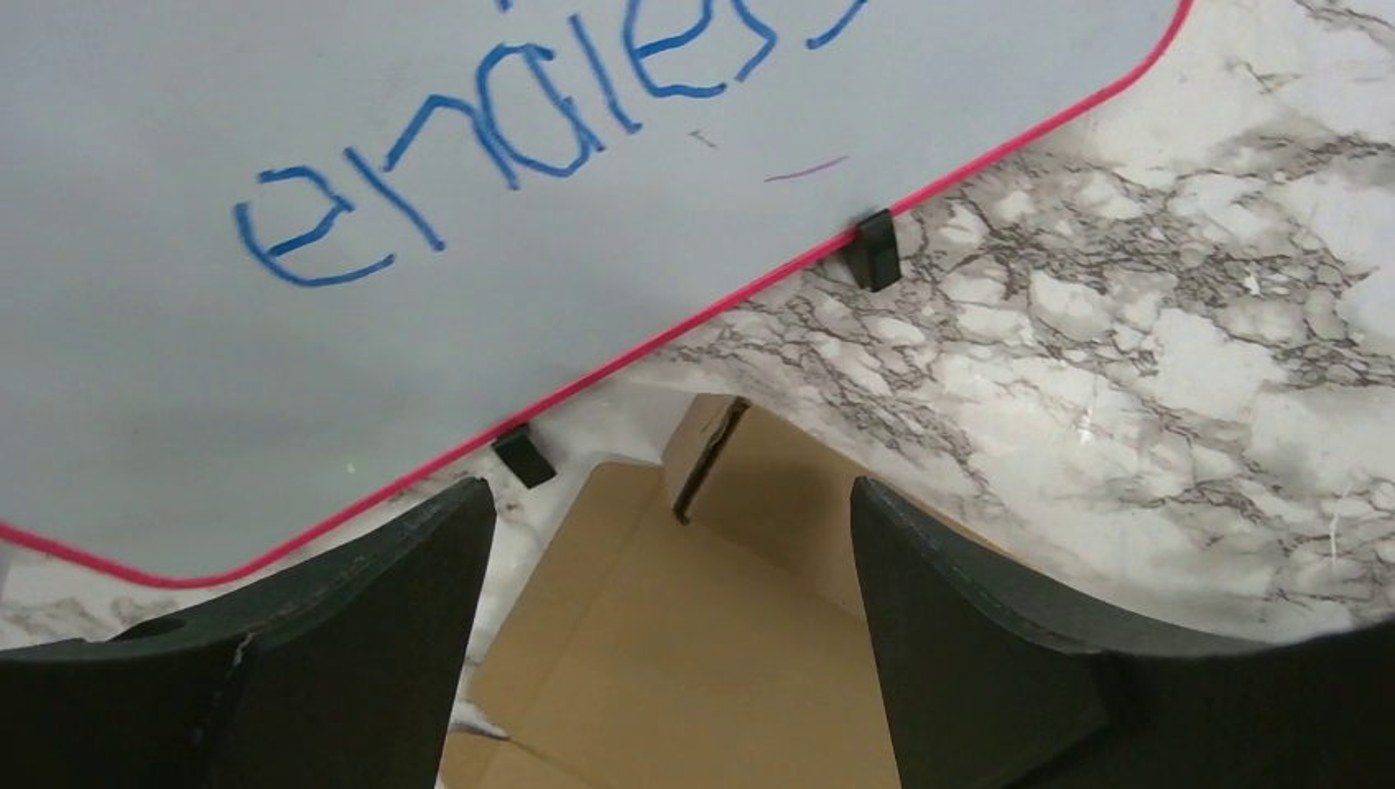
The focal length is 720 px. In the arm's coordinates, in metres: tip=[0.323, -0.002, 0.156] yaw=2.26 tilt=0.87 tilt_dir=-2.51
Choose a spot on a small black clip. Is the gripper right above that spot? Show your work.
Small black clip: pixel (515, 447)
Where the gripper would land: (658, 447)
Offset right in the picture ≈ -0.051 m
Offset up in the picture ≈ 0.002 m
Picture right, in the arm's axes = (cos(yaw), sin(yaw)) = (cos(2.26), sin(2.26)) = (-0.636, 0.772)
Picture up, in the arm's axes = (-sin(yaw), cos(yaw)) = (-0.772, -0.636)
Move = offset right · picture right + offset up · picture up = -0.051 · (-0.636, 0.772) + 0.002 · (-0.772, -0.636) = (0.031, -0.041) m
Target = tip + move = (0.323, -0.002) + (0.031, -0.041) = (0.354, -0.043) m
Distance to move = √(0.031² + (-0.041)²) = 0.051 m
Lined up (within 0.02 m)? 0.051 ≥ 0.02, so no
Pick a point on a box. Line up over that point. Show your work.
Box: pixel (675, 674)
Where the gripper would land: (658, 447)
Offset right in the picture ≈ 0.006 m
Offset up in the picture ≈ -0.095 m
Picture right, in the arm's axes = (cos(yaw), sin(yaw)) = (cos(2.26), sin(2.26)) = (-0.636, 0.772)
Picture up, in the arm's axes = (-sin(yaw), cos(yaw)) = (-0.772, -0.636)
Move = offset right · picture right + offset up · picture up = 0.006 · (-0.636, 0.772) + (-0.095) · (-0.772, -0.636) = (0.070, 0.065) m
Target = tip + move = (0.323, -0.002) + (0.070, 0.065) = (0.393, 0.063) m
Distance to move = √(0.070² + 0.065²) = 0.096 m
Lined up before the move (within 0.02 m)? 0.096 ≥ 0.02, so no
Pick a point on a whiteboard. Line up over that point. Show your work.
Whiteboard: pixel (375, 209)
Where the gripper would land: (658, 447)
Offset right in the picture ≈ -0.075 m
Offset up in the picture ≈ 0.068 m
Picture right, in the arm's axes = (cos(yaw), sin(yaw)) = (cos(2.26), sin(2.26)) = (-0.636, 0.772)
Picture up, in the arm's axes = (-sin(yaw), cos(yaw)) = (-0.772, -0.636)
Move = offset right · picture right + offset up · picture up = -0.075 · (-0.636, 0.772) + 0.068 · (-0.772, -0.636) = (-0.005, -0.101) m
Target = tip + move = (0.323, -0.002) + (-0.005, -0.101) = (0.318, -0.103) m
Distance to move = √((-0.005)² + (-0.101)²) = 0.101 m
Lined up before the move (within 0.02 m)? 0.101 ≥ 0.02, so no
